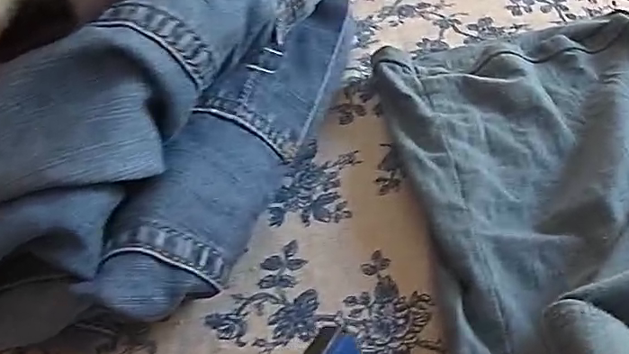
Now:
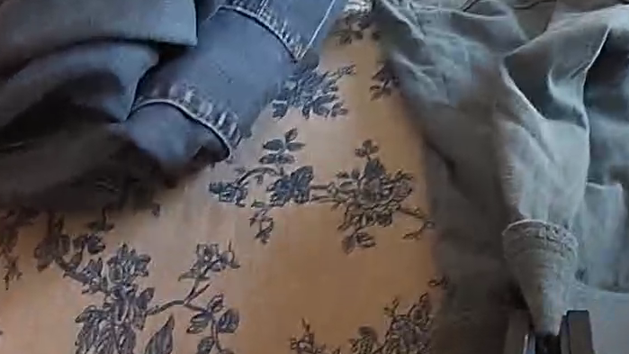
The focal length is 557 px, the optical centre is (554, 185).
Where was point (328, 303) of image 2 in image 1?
out of view
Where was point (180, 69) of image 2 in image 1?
[149, 204]
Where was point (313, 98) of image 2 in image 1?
[313, 198]
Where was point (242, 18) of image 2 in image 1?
[219, 122]
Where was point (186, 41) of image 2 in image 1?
[150, 173]
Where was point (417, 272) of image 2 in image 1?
out of view
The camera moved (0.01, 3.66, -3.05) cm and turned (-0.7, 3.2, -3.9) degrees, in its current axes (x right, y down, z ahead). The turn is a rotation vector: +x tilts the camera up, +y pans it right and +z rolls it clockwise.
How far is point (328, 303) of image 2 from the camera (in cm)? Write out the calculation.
Same point in image 1: out of view, so can't triangulate
Depth by eye ~ 16.3 cm
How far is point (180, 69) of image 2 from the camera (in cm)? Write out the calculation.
Same point in image 1: (149, 204)
Lens distortion: too large to triangulate
Depth by eye ~ 16.0 cm
